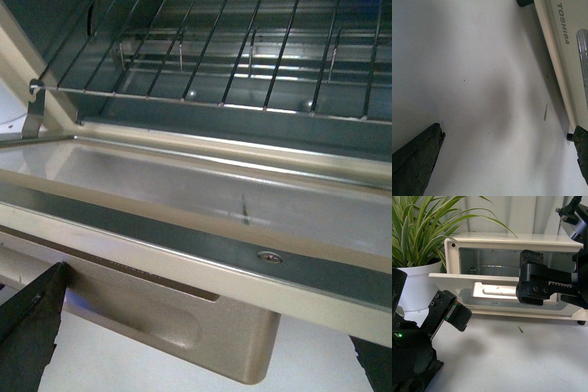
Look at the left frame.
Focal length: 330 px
Input: How far are the tips of the gripper jaws from the pale handle at 111,293 in millimetres? Roughly is fine.
Output: Around 26 mm, I'd say.
